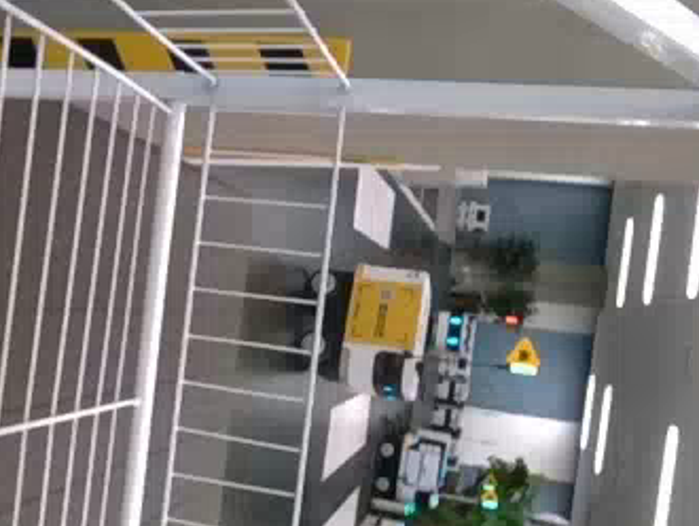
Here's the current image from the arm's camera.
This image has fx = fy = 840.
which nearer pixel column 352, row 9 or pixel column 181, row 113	pixel column 181, row 113
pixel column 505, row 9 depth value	1.48 m
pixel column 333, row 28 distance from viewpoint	1.54 m
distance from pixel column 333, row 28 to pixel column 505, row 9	0.29 m
